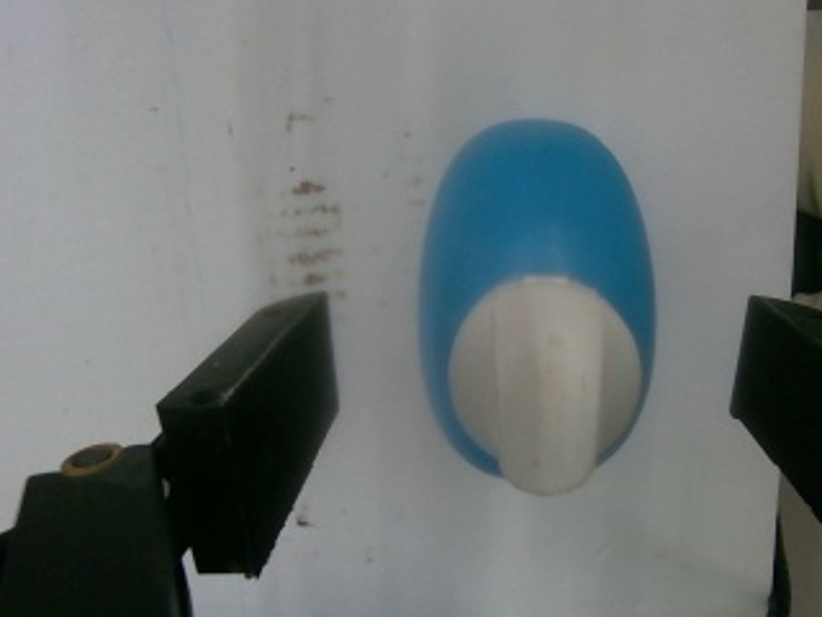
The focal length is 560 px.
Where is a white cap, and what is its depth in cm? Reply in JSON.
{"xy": [545, 392], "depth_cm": 8.6}
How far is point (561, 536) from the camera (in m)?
0.304
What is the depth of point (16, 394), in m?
0.303
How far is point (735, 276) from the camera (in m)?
0.278
